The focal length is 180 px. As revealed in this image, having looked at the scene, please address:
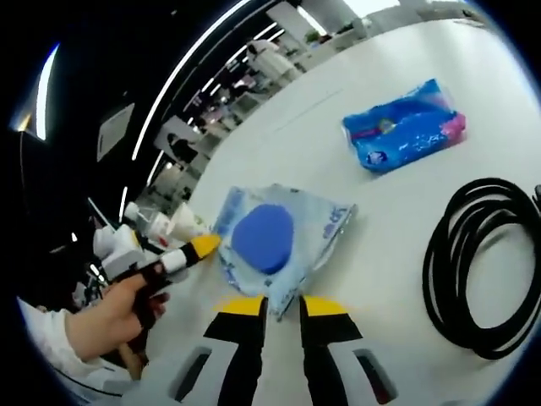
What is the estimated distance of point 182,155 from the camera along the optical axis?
292.1 centimetres

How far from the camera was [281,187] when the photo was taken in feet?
0.71

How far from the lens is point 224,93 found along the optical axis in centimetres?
272.6

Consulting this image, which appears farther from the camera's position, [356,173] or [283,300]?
[356,173]

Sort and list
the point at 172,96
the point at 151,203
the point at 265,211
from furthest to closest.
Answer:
the point at 151,203 → the point at 172,96 → the point at 265,211

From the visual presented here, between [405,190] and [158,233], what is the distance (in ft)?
1.22

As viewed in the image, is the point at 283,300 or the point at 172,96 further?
the point at 172,96

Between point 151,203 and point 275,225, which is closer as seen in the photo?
point 275,225

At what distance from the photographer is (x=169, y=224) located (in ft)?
0.98

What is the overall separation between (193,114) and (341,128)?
11.838 ft

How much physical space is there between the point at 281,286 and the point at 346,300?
5.7 cm

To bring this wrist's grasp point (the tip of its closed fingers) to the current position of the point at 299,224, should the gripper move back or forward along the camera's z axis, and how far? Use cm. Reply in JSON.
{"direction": "forward", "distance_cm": 4.3}

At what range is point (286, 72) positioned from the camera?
2021 millimetres

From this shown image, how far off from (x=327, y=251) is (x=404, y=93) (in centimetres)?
24.6

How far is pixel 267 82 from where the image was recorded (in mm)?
2409

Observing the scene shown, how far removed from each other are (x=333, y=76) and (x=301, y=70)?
2.63m

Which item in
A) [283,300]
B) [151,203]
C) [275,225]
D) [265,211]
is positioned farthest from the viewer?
[151,203]

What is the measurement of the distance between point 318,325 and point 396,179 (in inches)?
5.08

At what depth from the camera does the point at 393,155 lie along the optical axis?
134mm

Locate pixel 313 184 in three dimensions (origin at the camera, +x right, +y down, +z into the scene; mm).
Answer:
(40, -30, 205)

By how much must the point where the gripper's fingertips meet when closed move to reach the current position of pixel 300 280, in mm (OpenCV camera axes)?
(6, 0, 5)

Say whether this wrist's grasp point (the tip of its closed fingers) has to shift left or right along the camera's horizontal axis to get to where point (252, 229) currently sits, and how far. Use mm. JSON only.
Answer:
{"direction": "left", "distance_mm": 44}

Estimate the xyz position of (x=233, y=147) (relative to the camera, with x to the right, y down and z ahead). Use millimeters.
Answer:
(-182, -254, 673)

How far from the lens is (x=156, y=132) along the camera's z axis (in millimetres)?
3421

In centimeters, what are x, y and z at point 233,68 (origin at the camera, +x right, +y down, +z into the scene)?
(-78.4, -246.5, 229.2)

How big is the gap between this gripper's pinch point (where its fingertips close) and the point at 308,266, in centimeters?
1.8

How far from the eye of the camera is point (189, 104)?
271.0cm
